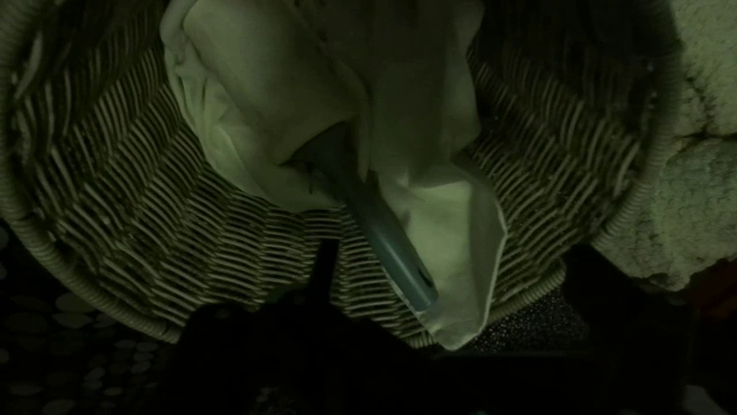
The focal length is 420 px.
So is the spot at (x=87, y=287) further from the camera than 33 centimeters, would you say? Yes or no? No.
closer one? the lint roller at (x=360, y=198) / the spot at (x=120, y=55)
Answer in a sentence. The spot at (x=120, y=55) is closer to the camera.
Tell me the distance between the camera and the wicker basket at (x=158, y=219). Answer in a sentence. Its depth is about 25.7 centimeters.
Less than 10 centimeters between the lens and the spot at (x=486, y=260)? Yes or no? No.
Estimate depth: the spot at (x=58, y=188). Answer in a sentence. I'd say 19.0 centimeters.
